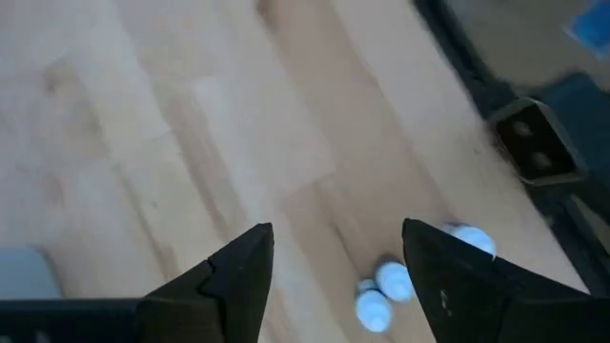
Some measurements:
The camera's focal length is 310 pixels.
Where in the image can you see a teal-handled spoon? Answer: No teal-handled spoon visible.
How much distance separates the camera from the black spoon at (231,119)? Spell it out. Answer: Not in frame.
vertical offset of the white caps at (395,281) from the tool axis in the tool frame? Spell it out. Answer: Down four centimetres.
